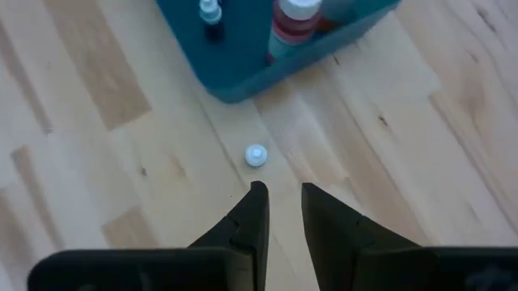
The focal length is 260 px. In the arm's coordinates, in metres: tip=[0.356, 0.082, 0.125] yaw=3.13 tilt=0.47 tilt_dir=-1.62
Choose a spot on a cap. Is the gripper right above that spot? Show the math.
Cap: at (256, 154)
Spot straight below the gripper: (268, 184)
Error right in the image ≈ -0.011 m
Error up in the image ≈ 0.023 m
Image right, in the arm's axes = (cos(yaw), sin(yaw)) = (cos(3.13), sin(3.13)) = (-1.000, 0.012)
Image up, in the arm's axes = (-sin(yaw), cos(yaw)) = (-0.012, -1.000)
Move = error right * image right + error up * image up = -0.011 * (-1.000, 0.012) + 0.023 * (-0.012, -1.000) = (0.011, -0.023) m
Goal = tip + move = (0.356, 0.082) + (0.011, -0.023) = (0.367, 0.059) m
Distance to move = sqrt(0.011^2 + (-0.023)^2) = 0.025 m
Lined up (within 0.02 m)? 0.025 >= 0.02, so no
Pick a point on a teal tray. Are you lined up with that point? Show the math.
Teal tray: at (235, 73)
Spot straight below the gripper: (268, 184)
Error right in the image ≈ -0.032 m
Error up in the image ≈ 0.107 m
Image right, in the arm's axes = (cos(yaw), sin(yaw)) = (cos(3.13), sin(3.13)) = (-1.000, 0.012)
Image up, in the arm's axes = (-sin(yaw), cos(yaw)) = (-0.012, -1.000)
Move = error right * image right + error up * image up = -0.032 * (-1.000, 0.012) + 0.107 * (-0.012, -1.000) = (0.031, -0.107) m
Goal = tip + move = (0.356, 0.082) + (0.031, -0.107) = (0.387, -0.025) m
Distance to move = sqrt(0.031^2 + (-0.107)^2) = 0.111 m
Lined up (within 0.02 m)? 0.111 >= 0.02, so no
